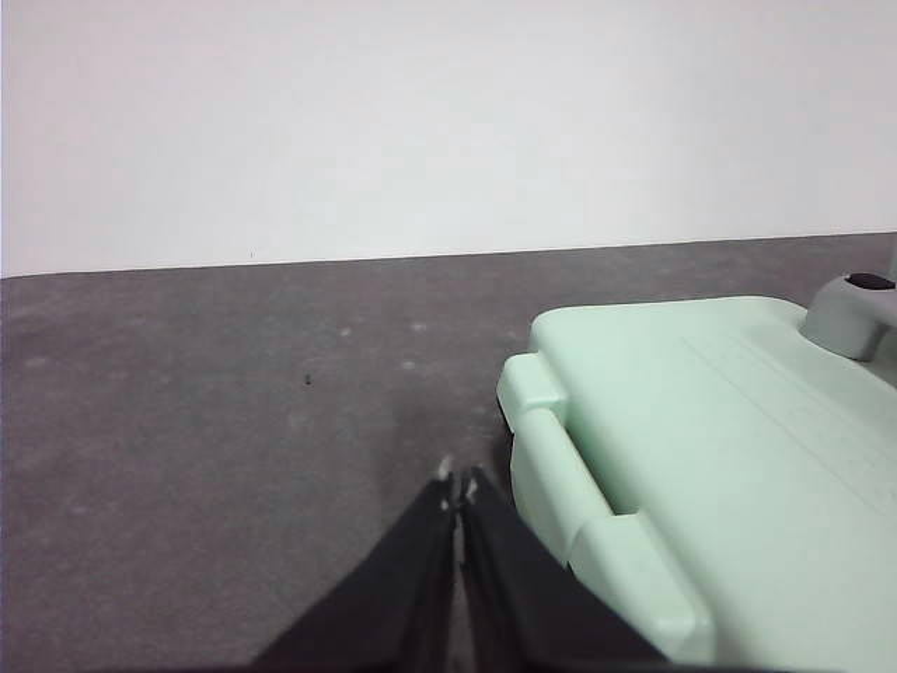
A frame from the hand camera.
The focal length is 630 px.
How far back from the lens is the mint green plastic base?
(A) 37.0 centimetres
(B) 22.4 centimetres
B
